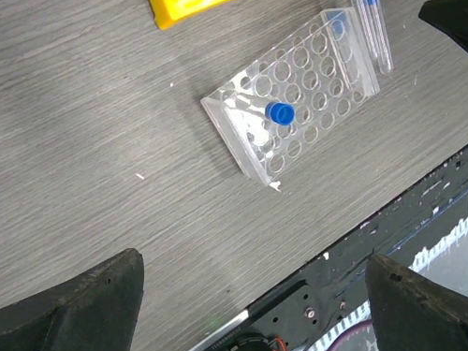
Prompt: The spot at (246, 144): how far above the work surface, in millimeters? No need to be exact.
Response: It's 34 millimeters up.

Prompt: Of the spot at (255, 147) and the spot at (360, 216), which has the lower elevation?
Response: The spot at (360, 216) is lower.

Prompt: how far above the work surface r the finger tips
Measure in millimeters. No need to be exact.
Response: I'd estimate 174 millimeters.

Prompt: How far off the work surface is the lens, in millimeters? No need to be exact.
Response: The camera is at 288 millimeters.

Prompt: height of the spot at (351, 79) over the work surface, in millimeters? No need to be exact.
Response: Its height is 32 millimeters.

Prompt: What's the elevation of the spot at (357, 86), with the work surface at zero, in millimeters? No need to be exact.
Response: It's 33 millimeters up.

